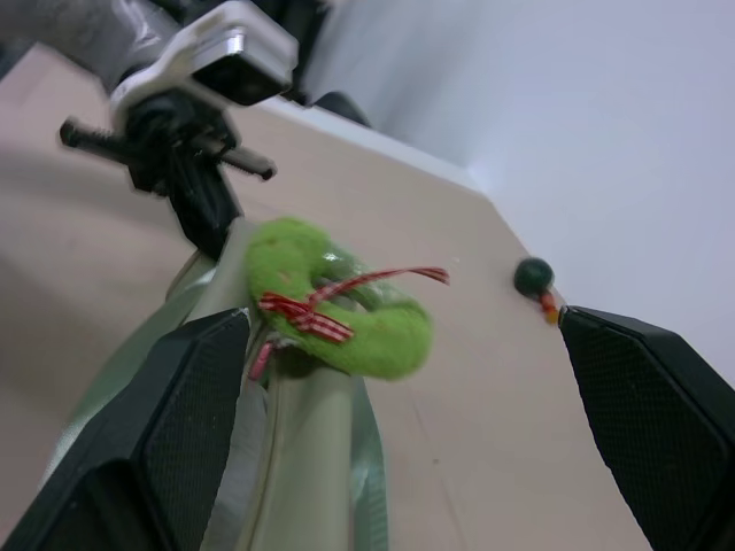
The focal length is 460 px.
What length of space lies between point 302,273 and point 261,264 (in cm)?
1.6

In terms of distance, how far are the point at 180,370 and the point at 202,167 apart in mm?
217

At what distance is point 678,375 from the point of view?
67 millimetres

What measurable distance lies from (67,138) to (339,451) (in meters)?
0.209

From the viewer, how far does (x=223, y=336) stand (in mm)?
87

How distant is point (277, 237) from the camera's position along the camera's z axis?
185 mm

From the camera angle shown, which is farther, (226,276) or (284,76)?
(284,76)

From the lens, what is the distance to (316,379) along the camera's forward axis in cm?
16.8

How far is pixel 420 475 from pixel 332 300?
211 mm

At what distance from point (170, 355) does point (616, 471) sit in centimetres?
8.2

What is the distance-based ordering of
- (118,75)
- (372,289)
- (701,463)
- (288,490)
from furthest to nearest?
(118,75), (372,289), (288,490), (701,463)

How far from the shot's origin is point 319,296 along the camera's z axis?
0.172m

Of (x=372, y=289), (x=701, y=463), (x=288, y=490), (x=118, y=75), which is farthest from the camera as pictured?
(x=118, y=75)

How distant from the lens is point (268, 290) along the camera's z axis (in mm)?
167

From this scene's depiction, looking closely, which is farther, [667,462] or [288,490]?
[288,490]

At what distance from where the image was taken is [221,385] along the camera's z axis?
0.278ft

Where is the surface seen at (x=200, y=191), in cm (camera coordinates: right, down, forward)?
(-9.2, -4.9, 25.3)

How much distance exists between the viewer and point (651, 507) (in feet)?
0.241

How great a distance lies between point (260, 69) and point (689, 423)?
0.730ft

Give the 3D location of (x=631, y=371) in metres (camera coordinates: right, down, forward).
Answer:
(0.045, 0.016, 0.076)

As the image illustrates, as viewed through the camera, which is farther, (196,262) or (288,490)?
(196,262)

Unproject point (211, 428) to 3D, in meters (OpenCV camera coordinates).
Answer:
(-0.027, 0.026, 0.079)

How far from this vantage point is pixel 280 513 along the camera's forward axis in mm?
133
